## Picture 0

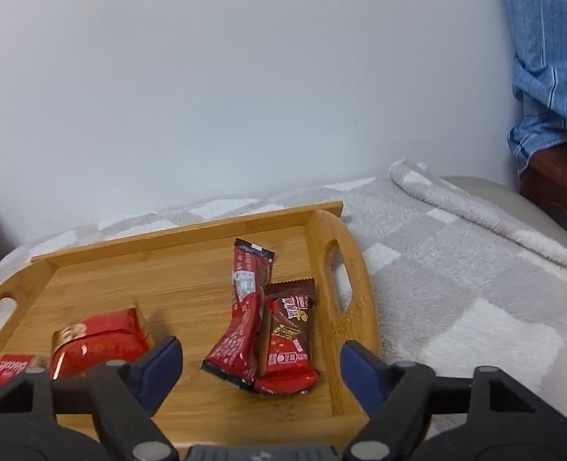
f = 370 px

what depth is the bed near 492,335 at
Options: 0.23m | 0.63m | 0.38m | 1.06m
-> 0.23m
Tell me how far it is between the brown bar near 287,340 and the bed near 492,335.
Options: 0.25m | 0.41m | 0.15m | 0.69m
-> 0.15m
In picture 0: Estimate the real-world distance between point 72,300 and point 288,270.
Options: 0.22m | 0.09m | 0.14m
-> 0.22m
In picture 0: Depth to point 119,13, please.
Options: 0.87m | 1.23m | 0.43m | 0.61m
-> 0.43m
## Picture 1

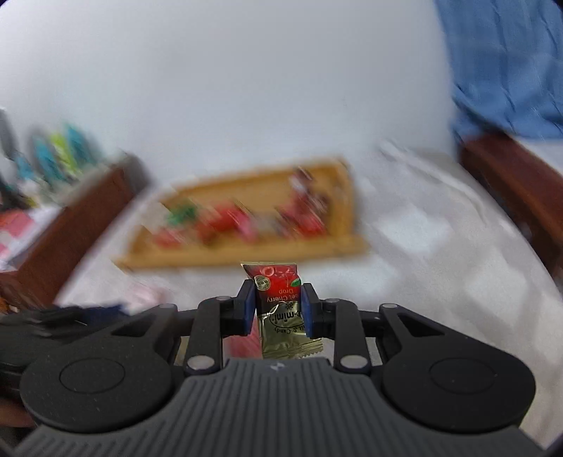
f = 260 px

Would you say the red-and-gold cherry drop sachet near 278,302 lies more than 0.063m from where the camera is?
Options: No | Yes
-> Yes
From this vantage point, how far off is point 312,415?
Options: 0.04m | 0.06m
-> 0.04m
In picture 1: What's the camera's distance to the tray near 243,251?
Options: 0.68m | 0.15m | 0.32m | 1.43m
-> 0.32m
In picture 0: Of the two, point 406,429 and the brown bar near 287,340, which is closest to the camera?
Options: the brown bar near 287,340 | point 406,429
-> point 406,429
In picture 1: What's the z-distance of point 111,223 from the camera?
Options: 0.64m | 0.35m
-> 0.64m
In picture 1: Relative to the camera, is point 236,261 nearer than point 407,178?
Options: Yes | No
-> Yes
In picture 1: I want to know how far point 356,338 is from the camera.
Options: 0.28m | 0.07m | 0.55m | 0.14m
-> 0.07m
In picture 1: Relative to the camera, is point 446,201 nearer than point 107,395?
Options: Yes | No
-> No
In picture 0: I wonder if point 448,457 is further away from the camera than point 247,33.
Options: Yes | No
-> No
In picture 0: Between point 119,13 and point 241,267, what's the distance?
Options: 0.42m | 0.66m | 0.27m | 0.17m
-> 0.42m
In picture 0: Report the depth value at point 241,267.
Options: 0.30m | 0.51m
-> 0.30m
